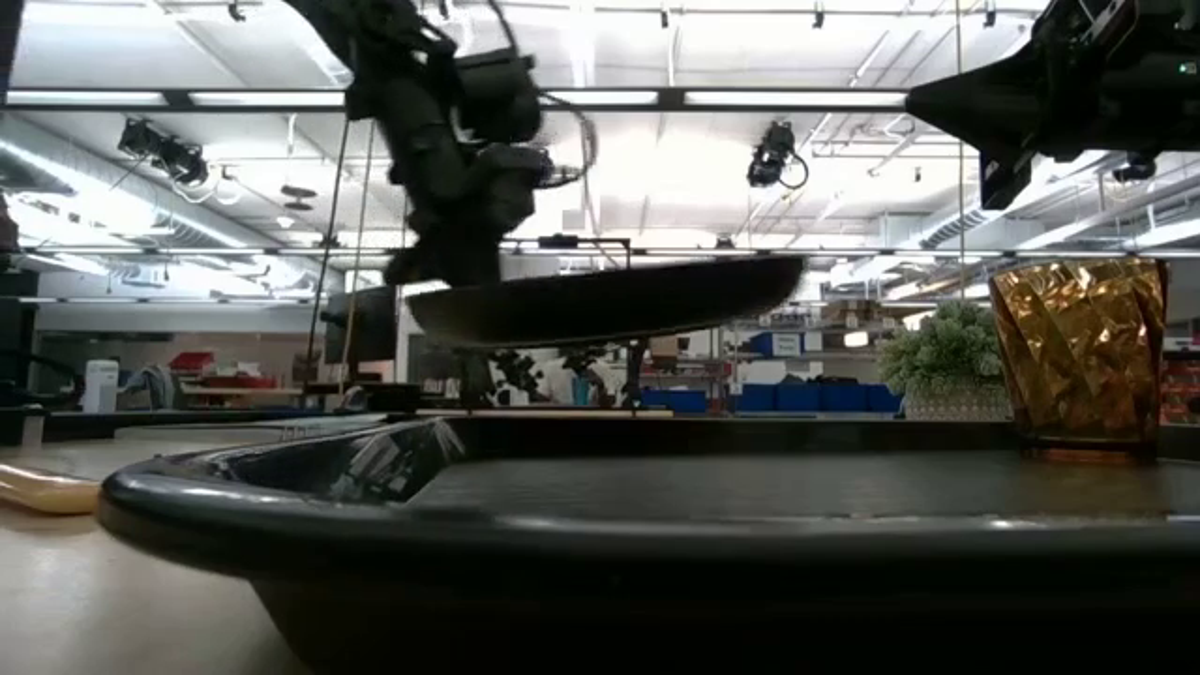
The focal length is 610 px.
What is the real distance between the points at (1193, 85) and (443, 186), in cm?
46.7
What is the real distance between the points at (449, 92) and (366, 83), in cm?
6.5
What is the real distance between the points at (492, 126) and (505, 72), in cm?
4.5
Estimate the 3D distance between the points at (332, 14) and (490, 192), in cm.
17.9
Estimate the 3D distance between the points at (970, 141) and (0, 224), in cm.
64.3
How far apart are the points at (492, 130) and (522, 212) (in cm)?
7.2
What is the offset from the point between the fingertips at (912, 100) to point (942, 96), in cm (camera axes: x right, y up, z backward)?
1.1, -0.3, 1.5
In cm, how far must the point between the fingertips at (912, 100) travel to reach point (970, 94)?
3.4
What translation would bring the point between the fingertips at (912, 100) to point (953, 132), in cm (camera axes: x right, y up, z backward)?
2.7, -2.1, -0.1
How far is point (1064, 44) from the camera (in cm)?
35.1
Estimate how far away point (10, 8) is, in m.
0.411
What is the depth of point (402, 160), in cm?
47.3
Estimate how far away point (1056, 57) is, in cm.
34.9
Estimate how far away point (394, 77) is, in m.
0.478
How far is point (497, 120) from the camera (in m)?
0.512
